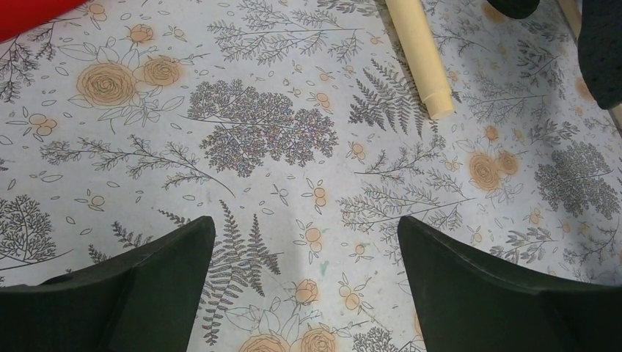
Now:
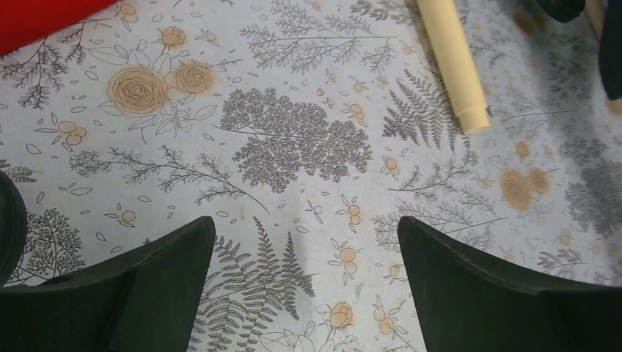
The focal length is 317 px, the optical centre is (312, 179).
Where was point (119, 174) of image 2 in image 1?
[89, 162]
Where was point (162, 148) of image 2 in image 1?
[130, 137]
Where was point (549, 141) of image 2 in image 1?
[518, 125]
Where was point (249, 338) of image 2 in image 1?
[215, 313]
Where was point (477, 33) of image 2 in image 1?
[445, 23]
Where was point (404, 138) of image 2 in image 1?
[370, 124]
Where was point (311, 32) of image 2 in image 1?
[277, 26]
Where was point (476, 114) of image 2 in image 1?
[440, 98]
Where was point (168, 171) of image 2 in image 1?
[136, 159]
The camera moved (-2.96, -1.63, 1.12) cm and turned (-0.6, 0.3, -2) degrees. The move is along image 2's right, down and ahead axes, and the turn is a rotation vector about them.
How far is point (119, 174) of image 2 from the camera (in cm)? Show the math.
In image 1: (89, 162)
Lens distortion: small
With the camera's turn undone = (89, 162) rotated by (0.6, -0.3, 2) degrees = (87, 151)
Parallax in x = 87 − 119 = -32 px
Pixels from centre = 87 − 312 = -225 px
Depth = (focal length × move right − pixels from centre × move ahead) ÷ parallax = (317 × (-2.96) − (-225) × 1.12) ÷ (-32) = (-938.32 − (-252)) ÷ (-32) = -686.32 ÷ (-32) = 21.4 cm
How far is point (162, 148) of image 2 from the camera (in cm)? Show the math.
In image 1: (130, 137)
Lens distortion: small
With the camera's turn undone = (130, 137) rotated by (0.6, -0.3, 2) degrees = (129, 127)
Parallax in x = 129 − 162 = -33 px
Pixels from centre = 129 − 312 = -183 px
Depth = (focal length × move right − pixels from centre × move ahead) ÷ parallax = (317 × (-2.96) − (-183) × 1.12) ÷ (-33) = (-938.32 − (-204.96)) ÷ (-33) = -733.36 ÷ (-33) = 22.2 cm
